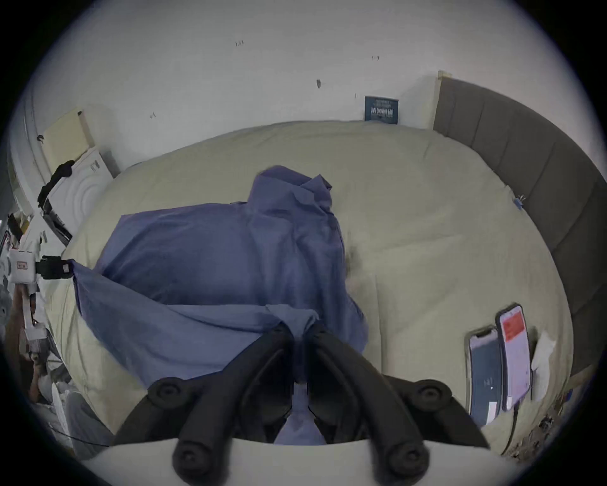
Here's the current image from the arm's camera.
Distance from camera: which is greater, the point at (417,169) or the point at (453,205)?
The point at (417,169)
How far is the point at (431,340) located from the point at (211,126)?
120.6 cm
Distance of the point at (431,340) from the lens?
15.4 cm
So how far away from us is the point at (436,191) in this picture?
29.1 cm
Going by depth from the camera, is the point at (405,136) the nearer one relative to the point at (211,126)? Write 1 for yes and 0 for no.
1
